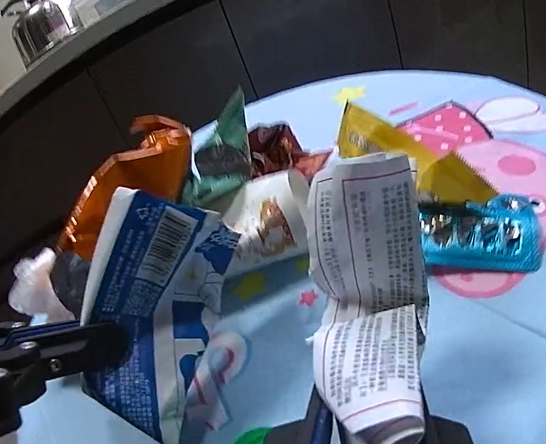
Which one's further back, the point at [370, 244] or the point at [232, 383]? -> point at [232, 383]
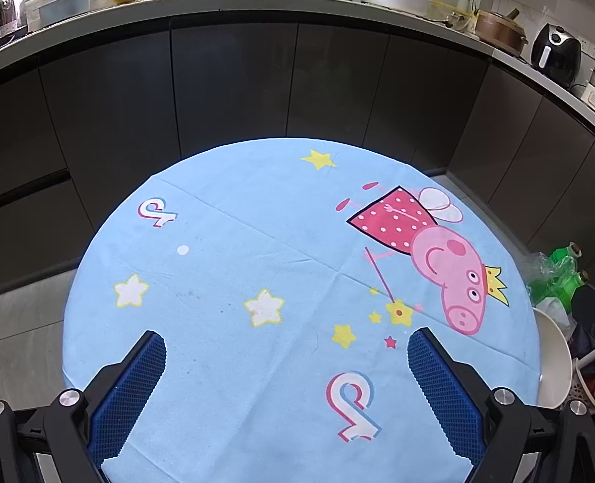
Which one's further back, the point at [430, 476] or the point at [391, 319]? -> point at [391, 319]
